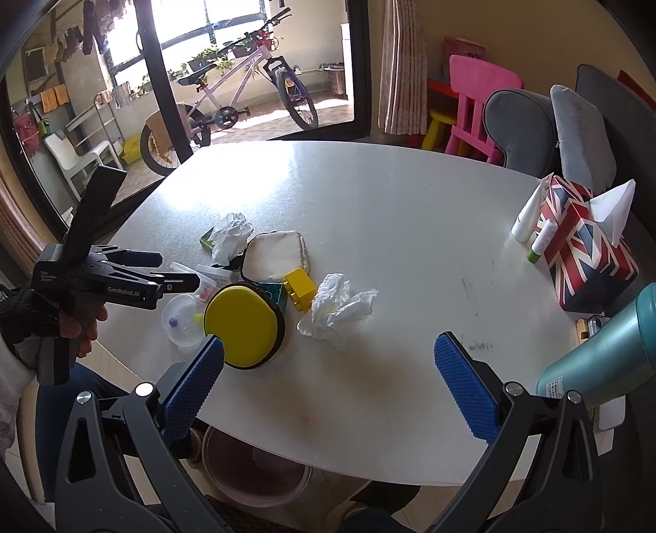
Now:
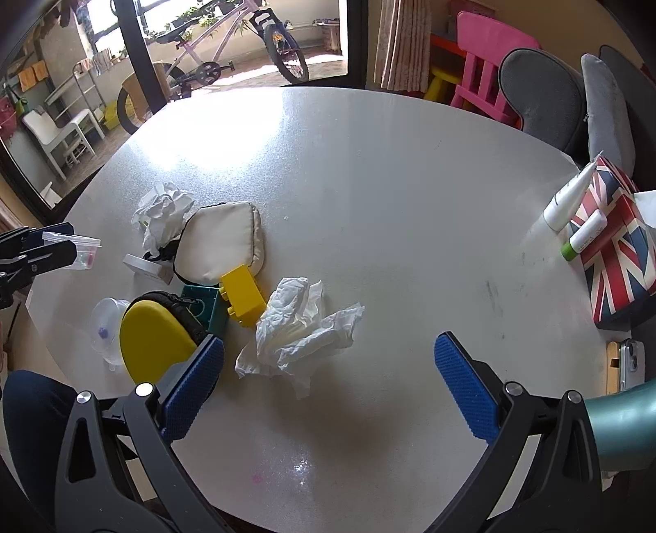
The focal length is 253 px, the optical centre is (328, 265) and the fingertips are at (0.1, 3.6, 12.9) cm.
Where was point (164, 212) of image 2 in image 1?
[241, 233]
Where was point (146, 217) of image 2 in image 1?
[223, 236]
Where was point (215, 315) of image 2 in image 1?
[280, 299]
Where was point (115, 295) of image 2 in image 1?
[189, 292]
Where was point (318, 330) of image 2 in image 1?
[351, 302]
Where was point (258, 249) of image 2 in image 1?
[305, 261]
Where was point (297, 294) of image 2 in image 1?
[338, 282]
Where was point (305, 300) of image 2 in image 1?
[341, 288]
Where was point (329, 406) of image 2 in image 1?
[358, 357]
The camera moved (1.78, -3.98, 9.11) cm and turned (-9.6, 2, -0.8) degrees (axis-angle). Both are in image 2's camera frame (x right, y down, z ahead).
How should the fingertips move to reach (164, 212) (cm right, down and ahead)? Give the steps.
Match in image 1: (241, 233)
Lens distortion: too large to triangulate
Depth by eye ≈ 16.8 cm
Right of the camera ≈ -13.1 cm
Down from the camera ≈ -4.3 cm
Offset = (right, down, depth) − fingertips = (-13.1, -4.3, 16.8) − (0.1, 3.6, 12.9) = (-13.2, -7.9, 3.9) cm
Between the fingers? no
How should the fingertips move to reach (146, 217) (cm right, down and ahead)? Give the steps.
Match in image 1: (223, 236)
Lens distortion: too large to triangulate
Depth by eye ≈ 16.4 cm
Right of the camera ≈ -14.8 cm
Down from the camera ≈ -3.9 cm
Offset = (right, down, depth) − fingertips = (-14.8, -3.9, 16.4) − (0.1, 3.6, 12.9) = (-14.9, -7.5, 3.5) cm
Between the fingers? no
